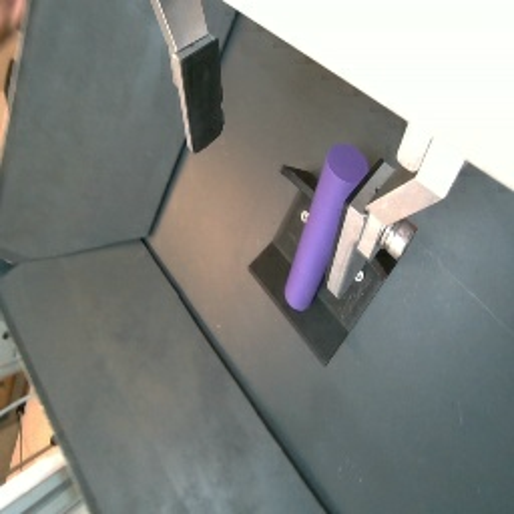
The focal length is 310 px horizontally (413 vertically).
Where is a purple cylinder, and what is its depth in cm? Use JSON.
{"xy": [346, 167], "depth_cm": 23.2}
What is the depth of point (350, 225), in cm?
11.3
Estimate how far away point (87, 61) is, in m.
0.39
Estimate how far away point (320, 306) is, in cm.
35.5
